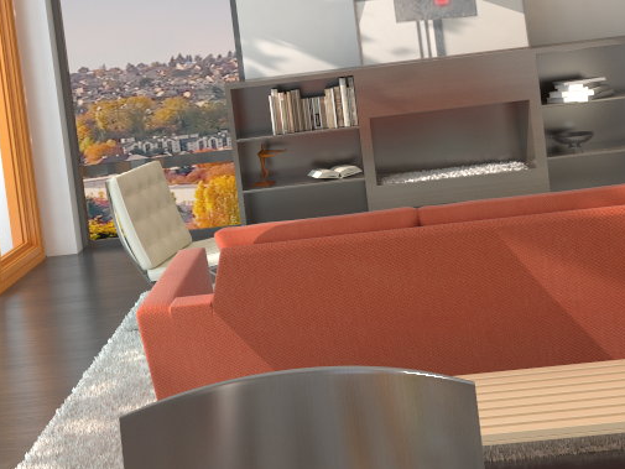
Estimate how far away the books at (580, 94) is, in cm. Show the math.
Opposite edges: (547, 98), (613, 91)
True size ≈ 46.4 cm
Apparent size = √((613 − 547)² + (98 − 91)²) = 66 px
Focal length ≈ 1100 px
Distance = focal length × true size ÷ apparent size = 1100 × 46.4 ÷ 66 = 773.3 cm
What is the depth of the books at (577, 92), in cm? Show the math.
Opposite edges: (549, 95), (613, 92)
True size ≈ 45.5 cm
Apparent size = √((613 − 549)² + (95 − 92)²) = 64 px
Distance = focal length × true size ÷ apparent size = 1100 × 45.5 ÷ 64 = 782.0 cm
